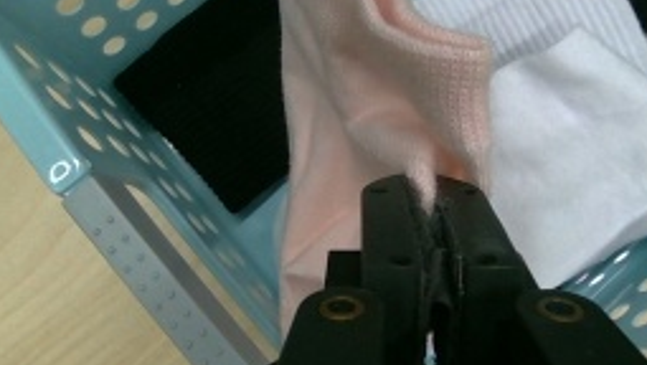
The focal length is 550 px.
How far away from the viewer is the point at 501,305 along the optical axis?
0.08m

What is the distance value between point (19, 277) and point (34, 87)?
0.11m

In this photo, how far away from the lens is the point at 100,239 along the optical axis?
14.0 centimetres

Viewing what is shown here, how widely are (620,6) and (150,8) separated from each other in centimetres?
17.2

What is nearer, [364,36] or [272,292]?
[364,36]

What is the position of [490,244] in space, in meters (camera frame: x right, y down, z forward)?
(0.027, 0.010, 0.085)

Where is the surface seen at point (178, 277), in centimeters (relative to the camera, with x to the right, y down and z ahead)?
(-3.5, 2.4, 13.9)

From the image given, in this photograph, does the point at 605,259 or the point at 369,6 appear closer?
the point at 369,6

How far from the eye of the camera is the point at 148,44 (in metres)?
0.22

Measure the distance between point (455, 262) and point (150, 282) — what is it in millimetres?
83

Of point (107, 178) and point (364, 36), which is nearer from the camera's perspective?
point (364, 36)

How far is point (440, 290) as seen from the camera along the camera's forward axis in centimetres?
8.8

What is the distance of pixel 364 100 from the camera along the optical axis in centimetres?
13.1

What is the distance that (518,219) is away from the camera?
0.19 meters

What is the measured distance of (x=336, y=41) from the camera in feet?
0.41

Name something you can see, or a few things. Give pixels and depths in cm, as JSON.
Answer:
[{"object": "pink sock", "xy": [366, 130], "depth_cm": 13.2}]

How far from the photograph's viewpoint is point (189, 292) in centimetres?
13.7

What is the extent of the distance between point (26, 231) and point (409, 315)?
0.20 m
